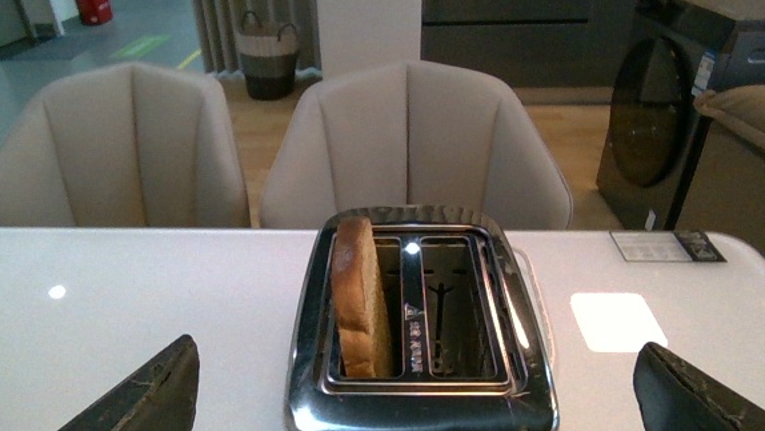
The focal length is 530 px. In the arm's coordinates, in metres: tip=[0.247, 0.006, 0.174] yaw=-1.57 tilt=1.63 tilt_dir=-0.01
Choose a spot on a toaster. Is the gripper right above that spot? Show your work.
Toaster: pixel (420, 406)
Going straight down, the gripper lands: below the picture
Error right in the picture ≈ 0.014 m
Error up in the picture ≈ 0.126 m
Picture right, in the arm's axes = (cos(yaw), sin(yaw)) = (cos(-1.57), sin(-1.57)) = (0.001, -1.000)
Picture up, in the arm's axes = (-sin(yaw), cos(yaw)) = (1.000, 0.001)
Move = error right · picture right + error up · picture up = 0.014 · (0.001, -1.000) + 0.126 · (1.000, 0.001) = (0.126, -0.014) m
Goal = tip + move = (0.247, 0.006) + (0.126, -0.014) = (0.373, -0.008) m
Length of the move = √(0.126² + (-0.014)²) = 0.127 m
Lined up (within 0.02 m)? 0.127 ≥ 0.02, so no
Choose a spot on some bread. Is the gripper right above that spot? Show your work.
Bread: pixel (360, 298)
Going straight down, the gripper lands: below the picture
Error right in the picture ≈ -0.017 m
Error up in the picture ≈ 0.172 m
Picture right, in the arm's axes = (cos(yaw), sin(yaw)) = (cos(-1.57), sin(-1.57)) = (0.001, -1.000)
Picture up, in the arm's axes = (-sin(yaw), cos(yaw)) = (1.000, 0.001)
Move = error right · picture right + error up · picture up = -0.017 · (0.001, -1.000) + 0.172 · (1.000, 0.001) = (0.172, 0.017) m
Goal = tip + move = (0.247, 0.006) + (0.172, 0.017) = (0.419, 0.023) m
Length of the move = √(0.172² + 0.017²) = 0.173 m
Lined up (within 0.02 m)? 0.173 ≥ 0.02, so no
